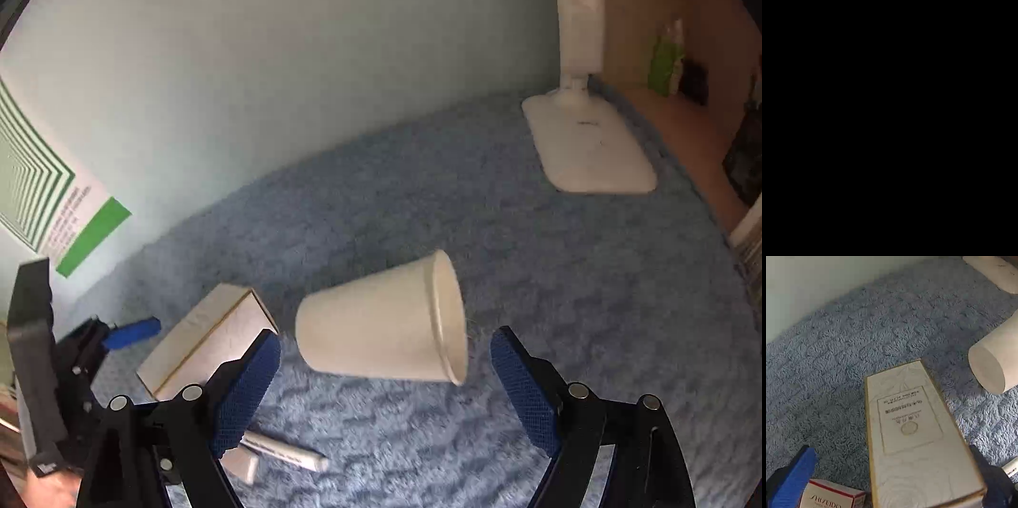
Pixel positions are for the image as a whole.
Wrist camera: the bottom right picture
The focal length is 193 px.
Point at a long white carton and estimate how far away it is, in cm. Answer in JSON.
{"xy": [914, 450], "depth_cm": 8.9}
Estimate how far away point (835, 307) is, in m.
0.248
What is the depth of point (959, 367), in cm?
19.2
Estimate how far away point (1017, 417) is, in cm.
16.5
